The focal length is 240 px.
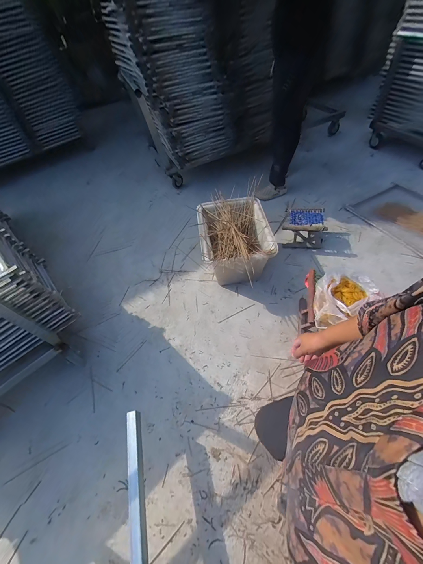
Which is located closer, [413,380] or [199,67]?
[413,380]

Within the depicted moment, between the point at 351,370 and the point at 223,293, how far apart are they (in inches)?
52.18

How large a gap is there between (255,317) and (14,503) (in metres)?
1.378

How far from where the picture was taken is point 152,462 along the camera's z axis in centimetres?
105.0

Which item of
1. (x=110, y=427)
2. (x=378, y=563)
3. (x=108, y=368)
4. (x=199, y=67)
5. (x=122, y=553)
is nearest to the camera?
(x=378, y=563)

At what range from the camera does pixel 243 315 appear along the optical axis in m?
1.456

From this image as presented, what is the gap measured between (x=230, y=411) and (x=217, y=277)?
765 mm

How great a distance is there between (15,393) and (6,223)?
3.846ft

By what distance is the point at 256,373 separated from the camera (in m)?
1.250

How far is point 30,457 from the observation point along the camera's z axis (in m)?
1.086

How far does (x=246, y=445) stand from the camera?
1063 mm

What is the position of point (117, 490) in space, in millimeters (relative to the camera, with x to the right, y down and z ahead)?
(-393, 878, 1001)

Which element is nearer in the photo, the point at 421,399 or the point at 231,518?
the point at 421,399

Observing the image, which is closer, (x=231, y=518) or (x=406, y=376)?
(x=406, y=376)

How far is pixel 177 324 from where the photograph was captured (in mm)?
1458

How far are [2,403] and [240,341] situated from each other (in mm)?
1297

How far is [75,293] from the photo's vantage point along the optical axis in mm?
1622

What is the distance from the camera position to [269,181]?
204.3 cm

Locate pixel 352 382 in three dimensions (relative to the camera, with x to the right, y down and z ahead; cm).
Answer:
(13.4, 9.5, 22.6)

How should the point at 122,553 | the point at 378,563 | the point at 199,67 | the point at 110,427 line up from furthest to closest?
the point at 199,67 → the point at 110,427 → the point at 122,553 → the point at 378,563

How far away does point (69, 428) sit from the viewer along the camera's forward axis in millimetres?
1147

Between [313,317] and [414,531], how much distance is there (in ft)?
3.386

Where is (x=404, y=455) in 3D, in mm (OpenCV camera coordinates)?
(120, 107, 148)
